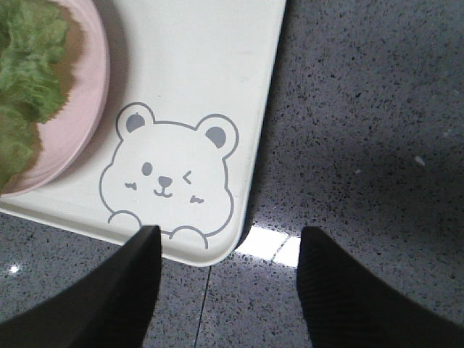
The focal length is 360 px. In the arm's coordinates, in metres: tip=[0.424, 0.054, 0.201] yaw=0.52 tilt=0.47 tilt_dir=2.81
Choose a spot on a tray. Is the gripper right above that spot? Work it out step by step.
Tray: at (167, 161)
Going straight down, the gripper lands at: (291, 202)
Offset right in the picture ≈ -0.097 m
Offset up in the picture ≈ 0.027 m
Picture right, in the arm's axes = (cos(yaw), sin(yaw)) = (cos(0.52), sin(0.52)) = (0.868, 0.497)
Picture up, in the arm's axes = (-sin(yaw), cos(yaw)) = (-0.497, 0.868)
Move = offset right × picture right + offset up × picture up = -0.097 × (0.868, 0.497) + 0.027 × (-0.497, 0.868) = (-0.098, -0.025) m
Goal = tip + move = (0.424, 0.054) + (-0.098, -0.025) = (0.326, 0.029) m
Distance to move = √((-0.098)² + (-0.025)²) = 0.101 m
Lined up (within 0.02 m)? 0.101 ≥ 0.02, so no
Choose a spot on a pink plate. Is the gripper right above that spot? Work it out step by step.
Pink plate: at (65, 135)
Going straight down, the gripper lands at: (291, 202)
Offset right in the picture ≈ -0.191 m
Offset up in the picture ≈ 0.046 m
Picture right, in the arm's axes = (cos(yaw), sin(yaw)) = (cos(0.52), sin(0.52)) = (0.868, 0.497)
Picture up, in the arm's axes = (-sin(yaw), cos(yaw)) = (-0.497, 0.868)
Move = offset right × picture right + offset up × picture up = -0.191 × (0.868, 0.497) + 0.046 × (-0.497, 0.868) = (-0.189, -0.055) m
Goal = tip + move = (0.424, 0.054) + (-0.189, -0.055) = (0.235, -0.001) m
Distance to move = √((-0.189)² + (-0.055)²) = 0.197 m
Lined up (within 0.02 m)? 0.197 ≥ 0.02, so no
